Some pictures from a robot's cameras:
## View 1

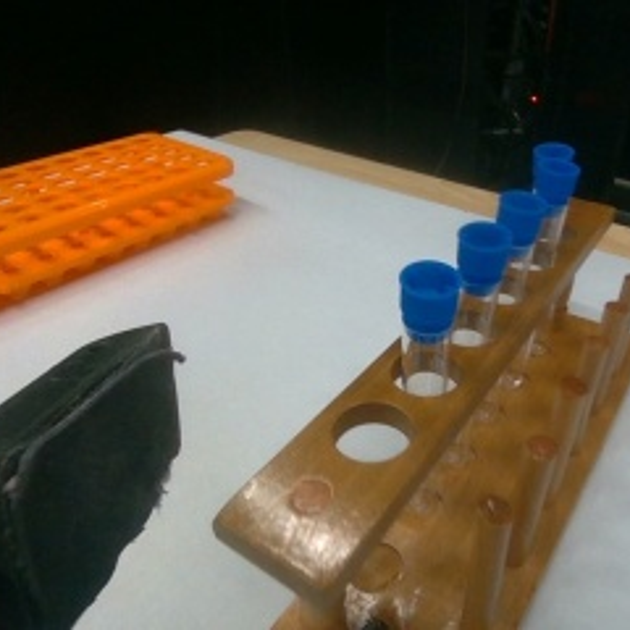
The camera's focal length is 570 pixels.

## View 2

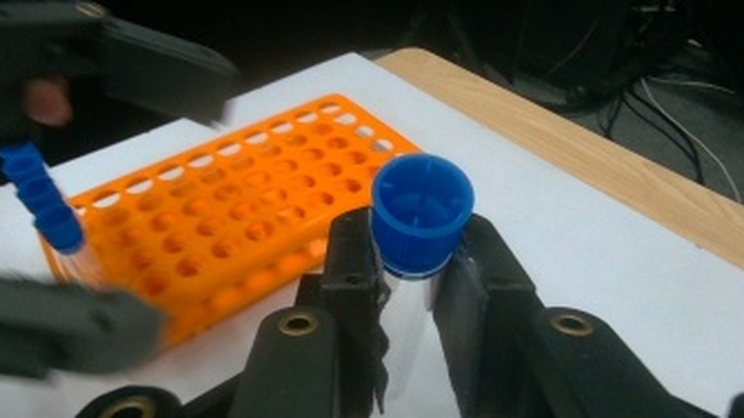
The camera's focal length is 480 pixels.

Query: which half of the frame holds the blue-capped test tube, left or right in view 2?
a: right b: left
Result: b
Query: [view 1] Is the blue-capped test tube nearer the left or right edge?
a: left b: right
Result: b
